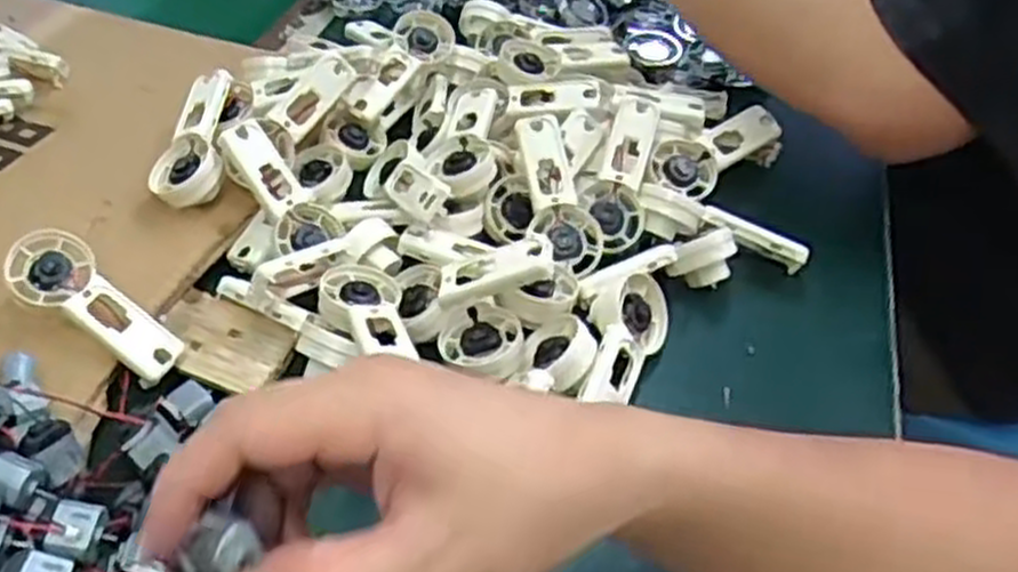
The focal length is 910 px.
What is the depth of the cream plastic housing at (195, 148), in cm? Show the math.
Edge pixels: (232, 76), (168, 206)
True span: about 8.3 cm
Span in pixels = sqrt((232 - 168)^2 + (206 - 76)^2) = 145 px
Depth = focal length * true span / span in pixels = 910 * 8.3 / 145 = 52.1 cm
